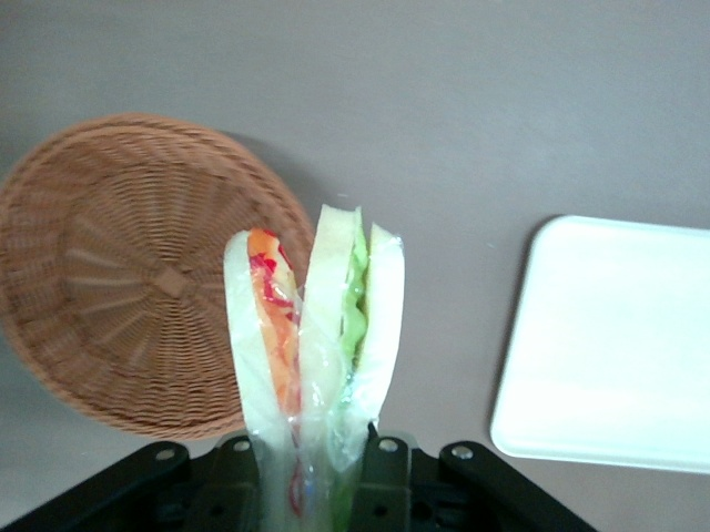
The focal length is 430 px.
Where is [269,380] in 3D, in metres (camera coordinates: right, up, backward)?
(-0.025, -0.031, -0.120)

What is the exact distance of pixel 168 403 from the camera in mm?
421

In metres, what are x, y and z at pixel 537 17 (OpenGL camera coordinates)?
(0.149, 0.211, -0.354)

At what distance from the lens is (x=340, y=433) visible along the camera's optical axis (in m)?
0.113

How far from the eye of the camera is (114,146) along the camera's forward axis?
0.349 meters

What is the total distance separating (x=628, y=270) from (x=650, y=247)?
2.9cm

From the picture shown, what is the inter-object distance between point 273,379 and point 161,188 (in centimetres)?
31.8

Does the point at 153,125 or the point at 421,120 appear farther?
the point at 421,120

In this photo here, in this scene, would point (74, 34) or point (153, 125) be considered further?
point (74, 34)

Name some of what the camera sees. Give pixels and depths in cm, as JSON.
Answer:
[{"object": "basket", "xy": [123, 277], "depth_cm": 40.5}, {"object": "sandwich", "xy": [316, 344], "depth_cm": 12.4}]

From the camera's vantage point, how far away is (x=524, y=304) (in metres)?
0.419

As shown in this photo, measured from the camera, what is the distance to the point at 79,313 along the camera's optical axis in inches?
16.37

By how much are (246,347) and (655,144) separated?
0.416 meters

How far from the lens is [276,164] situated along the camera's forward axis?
38.5 cm

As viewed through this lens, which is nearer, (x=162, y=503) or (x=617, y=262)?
(x=162, y=503)

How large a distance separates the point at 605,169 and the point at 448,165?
14.3cm

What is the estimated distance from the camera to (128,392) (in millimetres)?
419

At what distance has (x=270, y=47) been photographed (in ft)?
1.179
